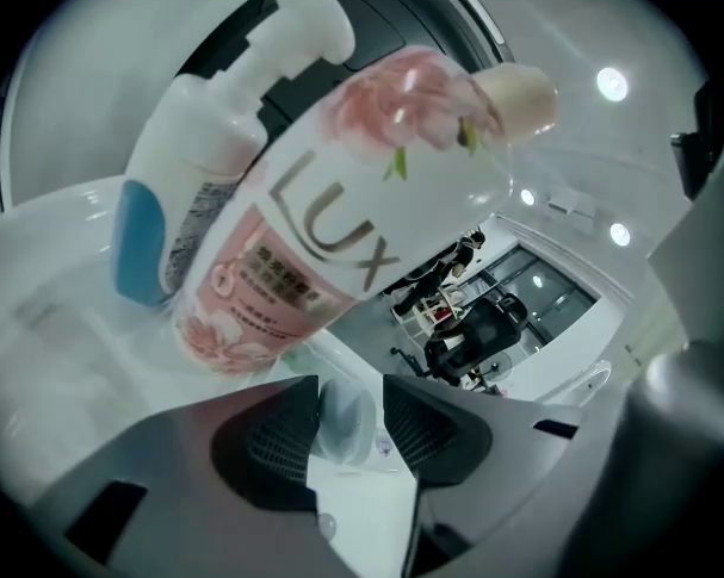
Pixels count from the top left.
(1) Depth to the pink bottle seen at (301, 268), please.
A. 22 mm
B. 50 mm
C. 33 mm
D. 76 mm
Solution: B
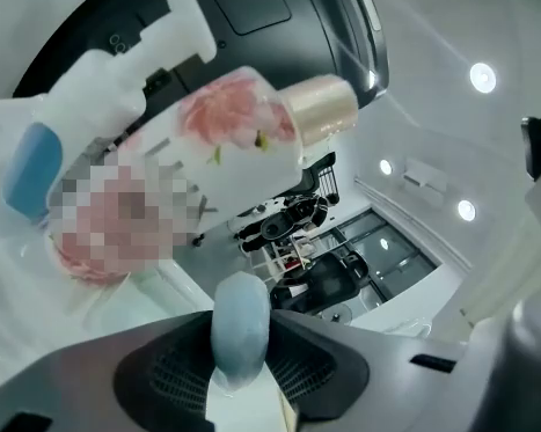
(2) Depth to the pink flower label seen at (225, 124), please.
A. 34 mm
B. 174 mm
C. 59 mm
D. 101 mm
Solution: C
